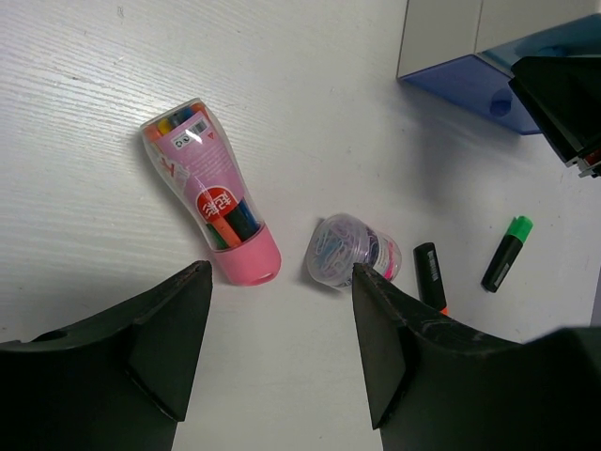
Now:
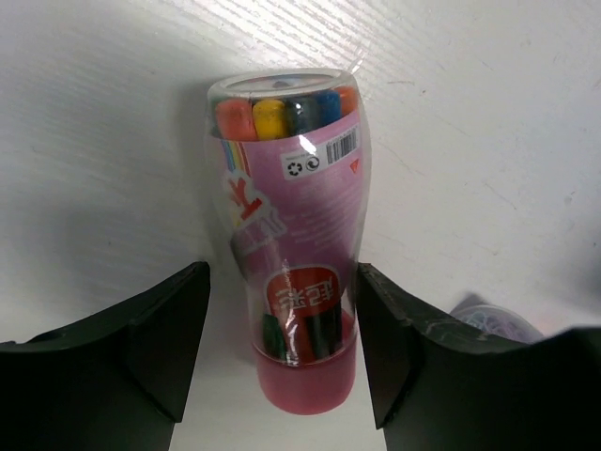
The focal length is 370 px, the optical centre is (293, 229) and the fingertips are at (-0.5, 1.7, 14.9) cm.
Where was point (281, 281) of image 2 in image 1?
[201, 199]
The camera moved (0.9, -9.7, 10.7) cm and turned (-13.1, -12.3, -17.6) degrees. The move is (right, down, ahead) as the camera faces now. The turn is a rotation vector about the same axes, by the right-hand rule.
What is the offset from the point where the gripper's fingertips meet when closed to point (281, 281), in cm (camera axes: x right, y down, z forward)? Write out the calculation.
In image 1: (201, 199)
Lens distortion: small
Corrected for the turn = (201, 199) rotated by (13.1, 12.3, 17.6) degrees = (306, 98)
Shift in y = 98 - 281 = -183 px
Pixels from centre = 98 - 229 = -131 px
Depth = (focal length · move down - pixels from centre · move ahead) / shift = (370 · (-9.7) - (-131) · 10.7) / (-183) = (-3589 - (-1401.7)) / (-183) = -2187.3 / (-183) = 12.0 cm
Right of the camera = (x - centre x) · depth / focal length = (281 - 293) · 12.0 / 370 = -0.4 cm
Down from the camera = (y - centre y) · depth / focal length = (281 - 229) · 12.0 / 370 = 1.7 cm
From the fingertips = (right, down, depth) - fingertips = (-0.4, 1.7, 12.0) - (-0.5, 1.7, 14.9) = (0.1, 0.0, -2.9) cm
Would closing now pinch that exact spot? no
